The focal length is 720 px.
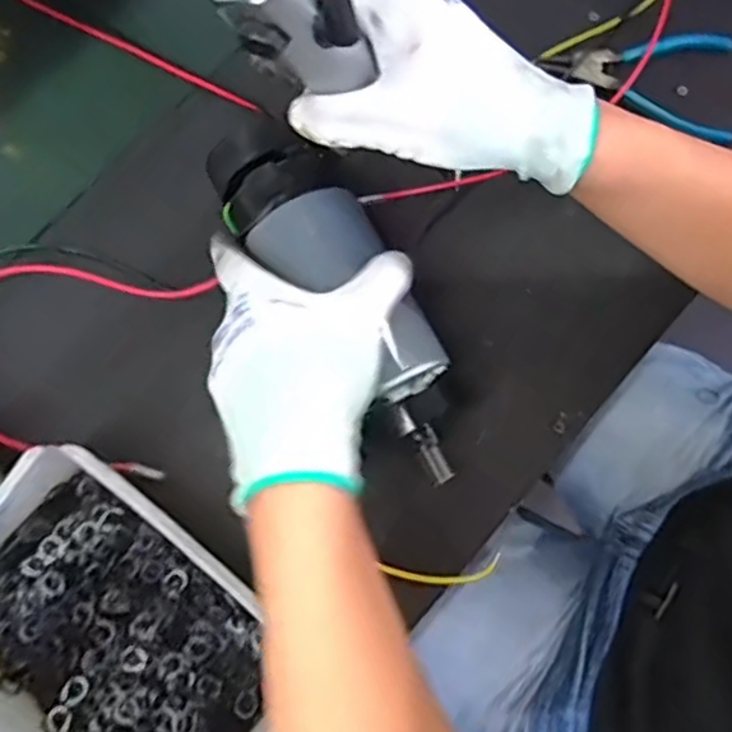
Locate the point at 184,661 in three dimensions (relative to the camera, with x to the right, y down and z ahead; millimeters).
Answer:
(-98, 164, 452)

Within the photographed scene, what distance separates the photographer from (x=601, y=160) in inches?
12.69

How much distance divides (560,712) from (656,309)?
301 mm

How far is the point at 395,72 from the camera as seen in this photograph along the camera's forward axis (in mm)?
324

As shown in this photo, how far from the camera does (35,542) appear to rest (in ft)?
1.54

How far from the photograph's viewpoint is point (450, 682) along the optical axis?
576 millimetres

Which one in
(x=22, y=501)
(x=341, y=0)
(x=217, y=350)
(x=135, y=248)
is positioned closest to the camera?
(x=341, y=0)

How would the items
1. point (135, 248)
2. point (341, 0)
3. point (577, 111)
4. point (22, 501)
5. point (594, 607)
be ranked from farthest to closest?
1. point (594, 607)
2. point (135, 248)
3. point (22, 501)
4. point (577, 111)
5. point (341, 0)

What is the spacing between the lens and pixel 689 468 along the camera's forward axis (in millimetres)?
568

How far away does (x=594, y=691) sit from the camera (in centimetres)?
52.9

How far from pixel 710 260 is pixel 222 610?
343mm

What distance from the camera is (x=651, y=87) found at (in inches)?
17.88

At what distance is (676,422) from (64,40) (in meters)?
0.55

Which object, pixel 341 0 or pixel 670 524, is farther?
pixel 670 524

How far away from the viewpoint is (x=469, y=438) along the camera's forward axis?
458mm

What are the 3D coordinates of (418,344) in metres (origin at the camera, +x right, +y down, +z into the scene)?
(0.032, -0.013, 0.406)

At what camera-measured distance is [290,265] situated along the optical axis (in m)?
0.42

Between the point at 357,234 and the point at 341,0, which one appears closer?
the point at 341,0

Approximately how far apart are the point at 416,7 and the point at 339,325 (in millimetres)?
158

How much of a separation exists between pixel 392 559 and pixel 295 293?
0.18m

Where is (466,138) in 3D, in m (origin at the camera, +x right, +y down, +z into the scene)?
(0.048, -0.108, 0.327)

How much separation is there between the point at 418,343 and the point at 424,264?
74mm

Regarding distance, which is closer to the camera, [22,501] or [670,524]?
[22,501]
